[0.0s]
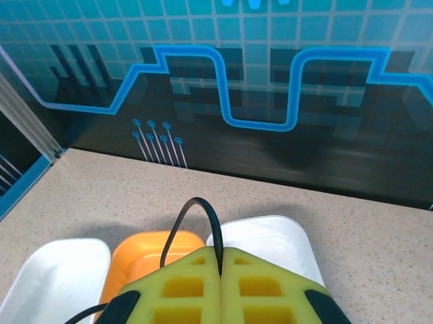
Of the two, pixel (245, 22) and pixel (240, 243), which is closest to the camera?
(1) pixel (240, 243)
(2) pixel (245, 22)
2
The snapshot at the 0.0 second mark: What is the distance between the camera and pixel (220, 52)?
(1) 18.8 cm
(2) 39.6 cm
2
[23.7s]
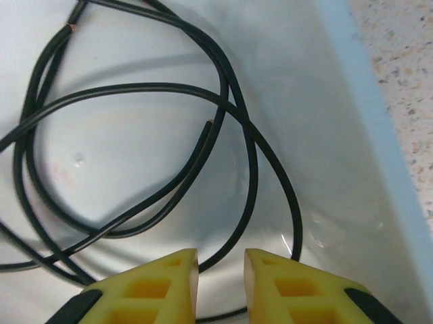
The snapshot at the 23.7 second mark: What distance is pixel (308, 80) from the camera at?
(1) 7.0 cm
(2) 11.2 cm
2
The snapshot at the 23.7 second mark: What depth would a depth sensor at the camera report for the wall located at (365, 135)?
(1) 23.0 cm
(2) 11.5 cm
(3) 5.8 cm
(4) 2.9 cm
2
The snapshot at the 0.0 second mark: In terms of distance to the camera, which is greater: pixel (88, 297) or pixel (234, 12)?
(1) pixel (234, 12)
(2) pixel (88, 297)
2
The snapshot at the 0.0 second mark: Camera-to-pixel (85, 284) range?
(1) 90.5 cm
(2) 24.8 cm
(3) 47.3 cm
3
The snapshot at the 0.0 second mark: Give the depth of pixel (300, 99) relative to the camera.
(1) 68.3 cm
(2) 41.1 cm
2
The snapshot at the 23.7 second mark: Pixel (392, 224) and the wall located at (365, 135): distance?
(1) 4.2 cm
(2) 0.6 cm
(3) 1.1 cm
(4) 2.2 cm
1
